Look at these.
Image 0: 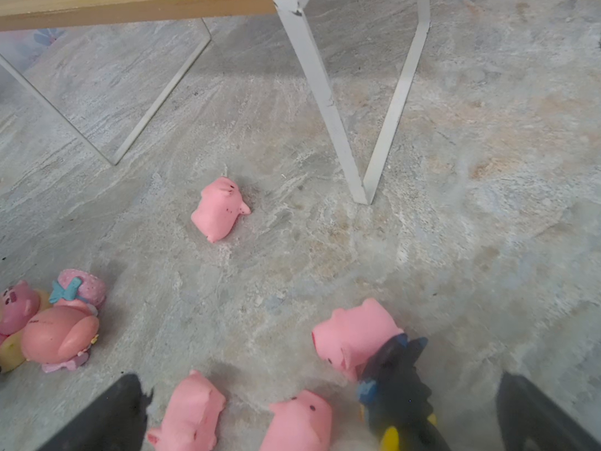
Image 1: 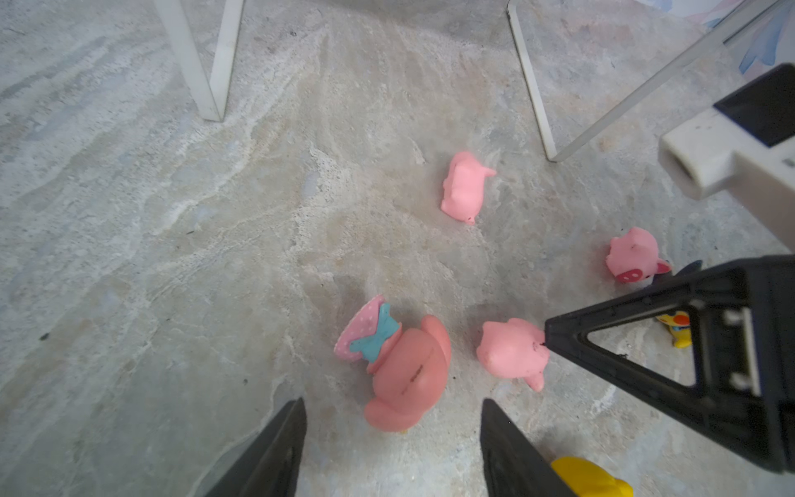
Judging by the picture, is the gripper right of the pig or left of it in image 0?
Right.

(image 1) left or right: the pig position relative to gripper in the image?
Right.

